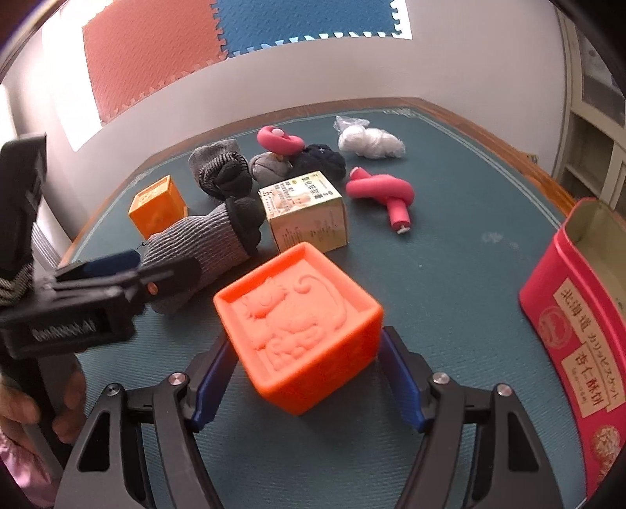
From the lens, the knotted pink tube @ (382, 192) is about 6.9 inches away.
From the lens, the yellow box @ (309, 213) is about 6.0 inches away.
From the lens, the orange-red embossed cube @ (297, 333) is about 3.4 inches away.
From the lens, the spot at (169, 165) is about 18.7 inches away.
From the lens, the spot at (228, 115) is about 25.1 inches away.
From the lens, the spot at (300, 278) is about 4.0 inches away.
